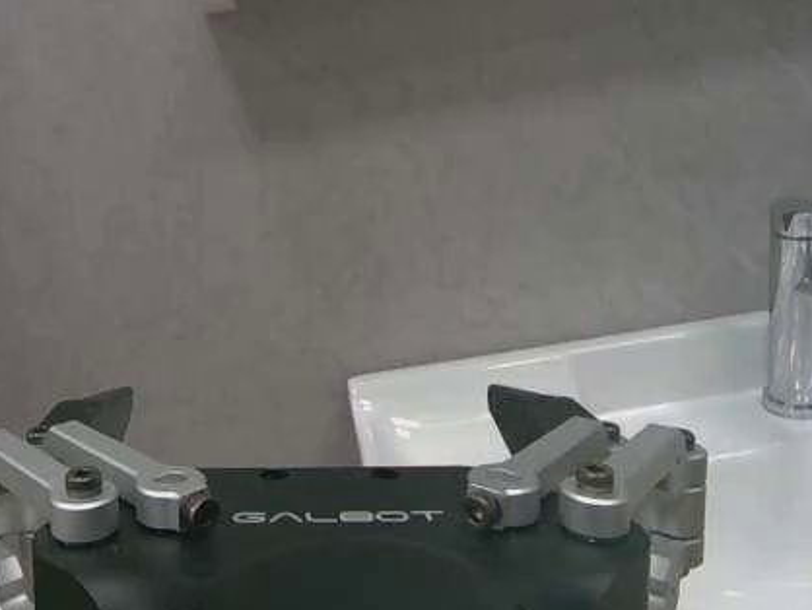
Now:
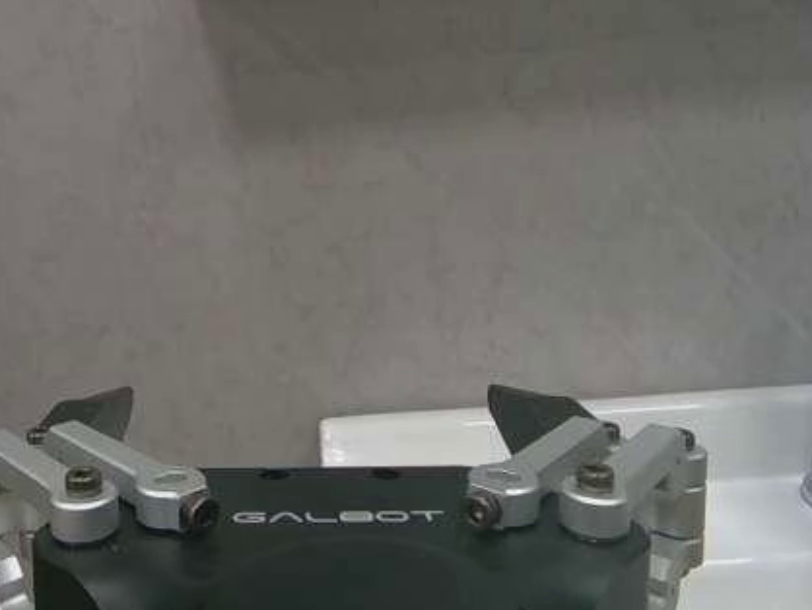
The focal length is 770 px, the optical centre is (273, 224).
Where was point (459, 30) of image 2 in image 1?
[434, 31]
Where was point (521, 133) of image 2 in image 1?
[503, 123]
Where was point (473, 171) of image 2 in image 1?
[461, 164]
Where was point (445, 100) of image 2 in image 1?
[428, 98]
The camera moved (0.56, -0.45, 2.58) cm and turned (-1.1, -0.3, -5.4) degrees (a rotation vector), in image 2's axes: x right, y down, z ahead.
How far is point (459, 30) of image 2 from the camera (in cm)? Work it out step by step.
In image 1: (434, 31)
Lens distortion: small
Without the rotation = (434, 31) rotated by (1.1, 0.3, 5.4) degrees = (457, 31)
Disparity in x = 457 - 459 = -2 px, too small to triangulate
Estimated depth ~ 62.5 cm
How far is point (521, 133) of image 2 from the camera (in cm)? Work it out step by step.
In image 1: (503, 123)
Lens distortion: small
Without the rotation = (503, 123) rotated by (1.1, 0.3, 5.4) degrees = (517, 130)
Disparity in x = 517 - 521 = -4 px, too small to triangulate
Estimated depth ~ 64.2 cm
